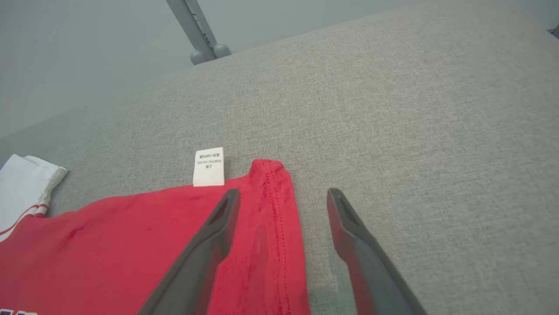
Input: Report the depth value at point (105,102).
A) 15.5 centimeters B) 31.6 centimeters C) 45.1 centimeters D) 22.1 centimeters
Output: B
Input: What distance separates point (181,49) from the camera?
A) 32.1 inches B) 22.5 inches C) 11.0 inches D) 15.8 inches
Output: B
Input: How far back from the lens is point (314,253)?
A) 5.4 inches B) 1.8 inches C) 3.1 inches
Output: A
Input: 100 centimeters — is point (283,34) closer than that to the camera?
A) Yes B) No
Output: A
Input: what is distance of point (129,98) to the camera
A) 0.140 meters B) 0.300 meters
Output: B
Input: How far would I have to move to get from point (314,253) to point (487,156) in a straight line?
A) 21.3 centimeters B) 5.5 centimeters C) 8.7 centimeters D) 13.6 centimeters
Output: D
